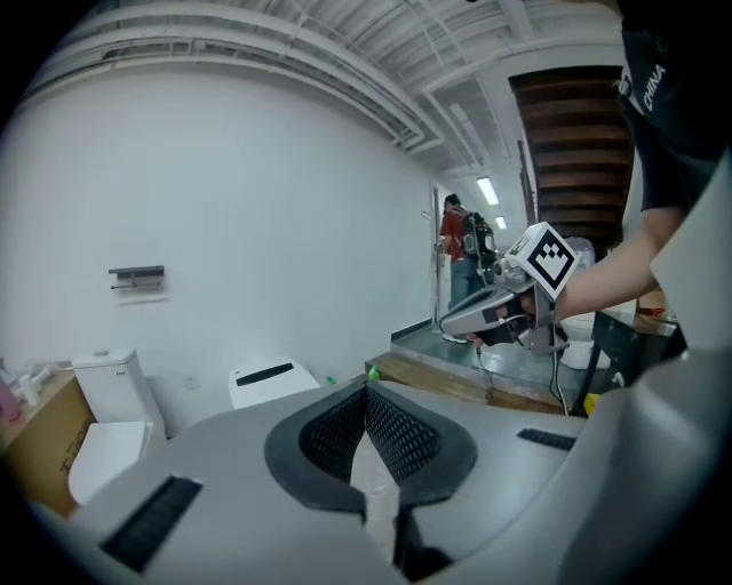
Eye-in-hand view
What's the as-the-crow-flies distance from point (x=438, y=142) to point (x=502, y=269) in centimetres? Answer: 217 cm
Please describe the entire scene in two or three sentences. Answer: The view looks past a grey gripper with dark textured jaws into a room with a plain white wall, exposed ceiling pipes and white bathroom fixtures. On the right, a person's arm extends towards a handheld device fitted with a black-and-white marker cube. Another person wearing a red top and a backpack stands in the background.
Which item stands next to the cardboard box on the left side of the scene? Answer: A white toilet stands next to the cardboard box.
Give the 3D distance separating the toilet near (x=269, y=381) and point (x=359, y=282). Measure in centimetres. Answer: 96 cm
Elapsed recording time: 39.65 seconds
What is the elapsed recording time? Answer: The elapsed recording time is 39.65 seconds.
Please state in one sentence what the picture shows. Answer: The picture shows a wide-angle view from a gripper in an indoor space with white bathroom fixtures, a handheld device bearing a marker cube, and people on the right side.
